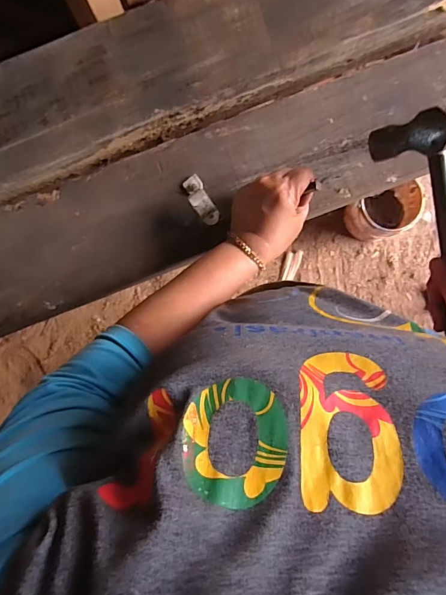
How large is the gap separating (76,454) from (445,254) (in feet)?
1.194

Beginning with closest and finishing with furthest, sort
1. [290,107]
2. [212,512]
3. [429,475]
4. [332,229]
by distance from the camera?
1. [212,512]
2. [429,475]
3. [290,107]
4. [332,229]

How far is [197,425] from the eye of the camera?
19.4 cm

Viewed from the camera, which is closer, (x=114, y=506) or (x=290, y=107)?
(x=114, y=506)

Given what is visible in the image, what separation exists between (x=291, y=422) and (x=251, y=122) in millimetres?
389

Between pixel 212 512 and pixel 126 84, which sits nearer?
pixel 212 512

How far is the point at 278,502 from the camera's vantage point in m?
0.170

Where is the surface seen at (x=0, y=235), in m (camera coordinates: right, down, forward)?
(-0.267, -0.073, 0.479)

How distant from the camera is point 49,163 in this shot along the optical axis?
0.481 m

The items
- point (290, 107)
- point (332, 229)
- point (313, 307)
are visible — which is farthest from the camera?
point (332, 229)

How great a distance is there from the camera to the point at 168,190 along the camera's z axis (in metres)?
0.476

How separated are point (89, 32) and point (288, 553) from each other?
0.563 m

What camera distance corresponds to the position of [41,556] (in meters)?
0.149

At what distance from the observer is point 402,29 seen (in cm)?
47.8

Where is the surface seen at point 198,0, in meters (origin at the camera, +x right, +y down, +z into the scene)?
(-0.027, -0.351, 0.478)

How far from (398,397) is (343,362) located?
3.5 cm

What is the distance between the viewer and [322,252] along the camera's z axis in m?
1.262

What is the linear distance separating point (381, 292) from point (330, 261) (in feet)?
0.626

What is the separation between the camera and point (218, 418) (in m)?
0.196

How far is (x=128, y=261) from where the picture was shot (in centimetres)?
48.2

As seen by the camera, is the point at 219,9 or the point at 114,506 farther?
the point at 219,9

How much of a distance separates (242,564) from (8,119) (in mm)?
539

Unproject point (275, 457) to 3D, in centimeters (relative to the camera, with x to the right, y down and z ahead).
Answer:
(2.6, 7.8, 18.4)
